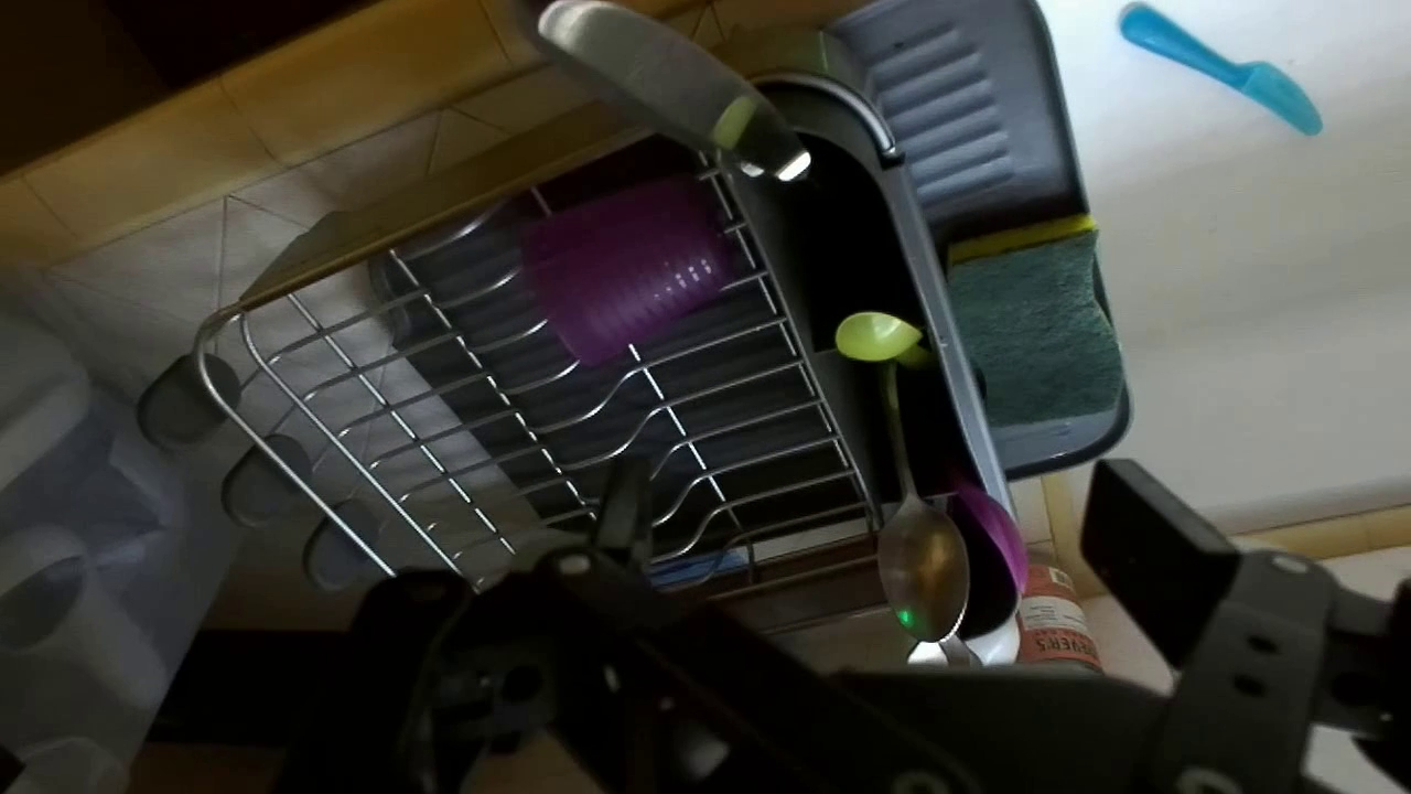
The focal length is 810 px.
Question: If a cloth were dragged sideways across the view toward the right, which would be the final one it met, the yellow-green spoon seen at (874, 338) or the purple cup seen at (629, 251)? Format: JSON
Answer: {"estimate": "the yellow-green spoon"}

Question: Putting the purple cup into the spot the yellow-green spoon seen at (874, 338) currently occupies means moving it which way in the image, left or right? Format: JSON
Answer: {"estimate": "right"}

Question: Suppose the picture is drawn on a screen starting at its top row. Which shows up first, the purple cup or the metal spoon seen at (923, 564)? Format: JSON
Answer: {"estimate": "the purple cup"}

